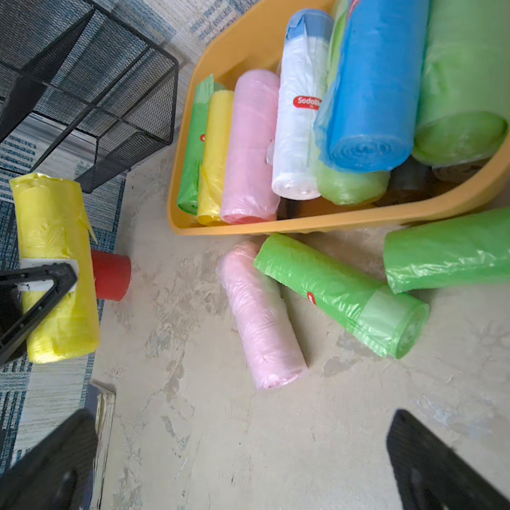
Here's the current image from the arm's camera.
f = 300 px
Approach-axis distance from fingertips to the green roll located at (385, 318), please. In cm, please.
11cm
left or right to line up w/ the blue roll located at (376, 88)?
right
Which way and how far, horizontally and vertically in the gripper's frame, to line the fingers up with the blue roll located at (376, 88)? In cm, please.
7cm right, 9cm up
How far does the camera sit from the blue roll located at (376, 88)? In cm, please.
16cm
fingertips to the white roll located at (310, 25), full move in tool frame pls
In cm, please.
6cm right, 14cm up, 24cm forward
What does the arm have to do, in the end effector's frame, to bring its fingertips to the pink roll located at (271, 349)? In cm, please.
3cm right, 11cm down, 15cm forward
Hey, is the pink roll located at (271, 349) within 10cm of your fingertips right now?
no
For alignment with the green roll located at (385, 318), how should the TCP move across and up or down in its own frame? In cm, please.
10cm right, 4cm down
